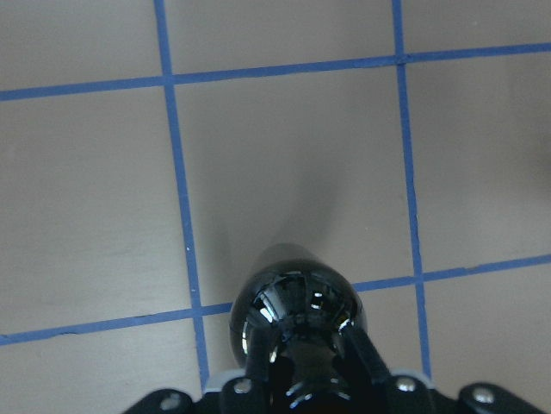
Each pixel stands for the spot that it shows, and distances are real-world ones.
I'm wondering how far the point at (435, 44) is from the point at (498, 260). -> 0.248 metres
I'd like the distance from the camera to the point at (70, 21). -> 0.391 metres
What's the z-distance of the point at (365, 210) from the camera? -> 0.429 metres
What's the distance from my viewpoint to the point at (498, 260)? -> 0.448 metres
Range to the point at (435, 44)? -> 0.430 metres
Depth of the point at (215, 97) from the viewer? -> 0.409 metres
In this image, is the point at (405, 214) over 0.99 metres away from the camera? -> No
